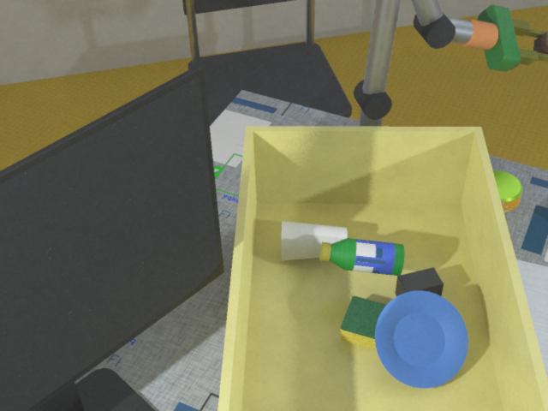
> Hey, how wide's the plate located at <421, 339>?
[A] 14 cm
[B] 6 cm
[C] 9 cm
A
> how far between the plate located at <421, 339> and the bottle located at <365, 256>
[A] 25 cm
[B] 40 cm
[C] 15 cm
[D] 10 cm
C
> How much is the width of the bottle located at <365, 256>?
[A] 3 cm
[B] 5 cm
B
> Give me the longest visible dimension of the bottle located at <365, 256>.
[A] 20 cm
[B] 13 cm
B
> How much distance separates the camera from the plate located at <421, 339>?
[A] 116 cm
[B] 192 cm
A
